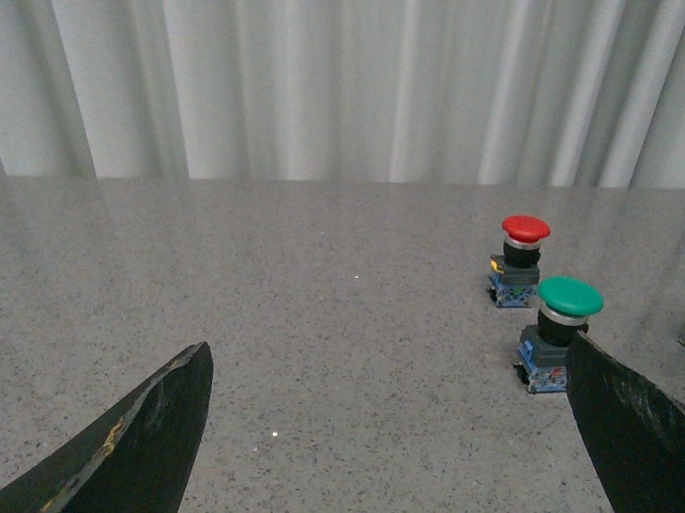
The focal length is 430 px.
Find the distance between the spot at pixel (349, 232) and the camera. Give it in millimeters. 525 mm
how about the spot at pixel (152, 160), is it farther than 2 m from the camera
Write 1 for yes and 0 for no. 0
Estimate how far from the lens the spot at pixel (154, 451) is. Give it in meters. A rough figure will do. 0.07 m
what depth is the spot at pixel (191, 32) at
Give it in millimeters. 591 mm
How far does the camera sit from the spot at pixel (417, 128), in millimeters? 644 mm
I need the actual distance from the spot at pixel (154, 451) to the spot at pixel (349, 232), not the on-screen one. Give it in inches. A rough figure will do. 18 in
